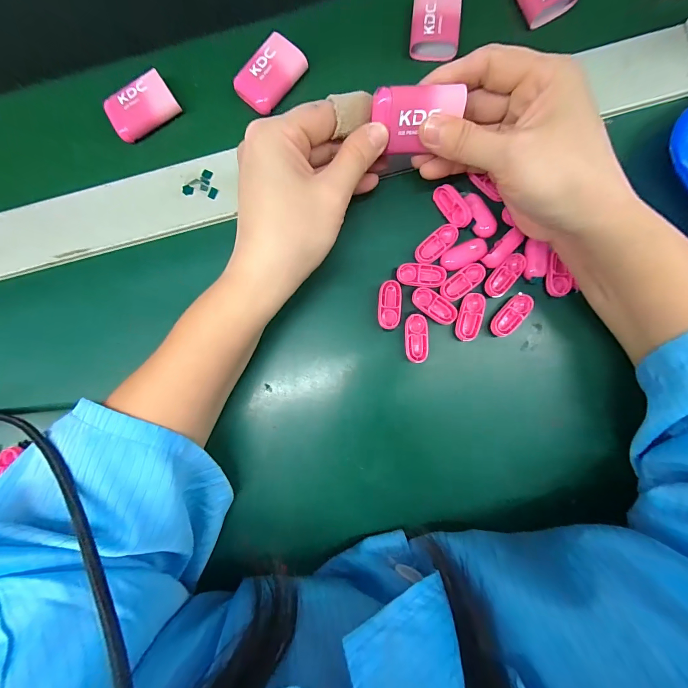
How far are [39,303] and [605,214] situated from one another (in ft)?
1.26

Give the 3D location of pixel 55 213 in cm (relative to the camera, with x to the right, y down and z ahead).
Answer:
(-22.7, -10.2, 26.3)

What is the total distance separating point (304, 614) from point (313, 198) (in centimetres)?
23.1

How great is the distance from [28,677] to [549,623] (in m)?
0.22

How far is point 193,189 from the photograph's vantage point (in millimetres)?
253

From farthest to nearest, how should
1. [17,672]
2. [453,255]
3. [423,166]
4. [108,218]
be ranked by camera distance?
[108,218]
[453,255]
[423,166]
[17,672]

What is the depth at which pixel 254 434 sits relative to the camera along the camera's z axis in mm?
259

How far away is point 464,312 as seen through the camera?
23.7 cm

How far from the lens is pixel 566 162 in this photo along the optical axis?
0.16 meters

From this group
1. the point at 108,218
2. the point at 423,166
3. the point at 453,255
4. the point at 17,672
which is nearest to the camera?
the point at 17,672

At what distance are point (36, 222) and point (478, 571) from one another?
15.63 inches

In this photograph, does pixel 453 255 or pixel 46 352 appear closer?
pixel 453 255

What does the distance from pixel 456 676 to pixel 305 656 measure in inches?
2.97

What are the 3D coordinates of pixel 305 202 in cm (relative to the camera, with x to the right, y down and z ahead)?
(-2.0, -7.3, 17.2)

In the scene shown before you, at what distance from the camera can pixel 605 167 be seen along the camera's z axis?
0.17m

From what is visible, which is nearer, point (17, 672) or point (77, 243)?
point (17, 672)

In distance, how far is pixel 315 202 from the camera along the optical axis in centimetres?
17.3

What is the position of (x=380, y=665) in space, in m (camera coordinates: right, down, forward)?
(0.017, 0.149, 0.155)

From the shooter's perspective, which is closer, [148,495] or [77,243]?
[148,495]

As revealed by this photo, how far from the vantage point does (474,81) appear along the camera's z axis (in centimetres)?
18.4

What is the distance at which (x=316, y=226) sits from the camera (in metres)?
0.18

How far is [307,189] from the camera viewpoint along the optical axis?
171 mm

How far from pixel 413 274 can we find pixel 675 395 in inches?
6.48
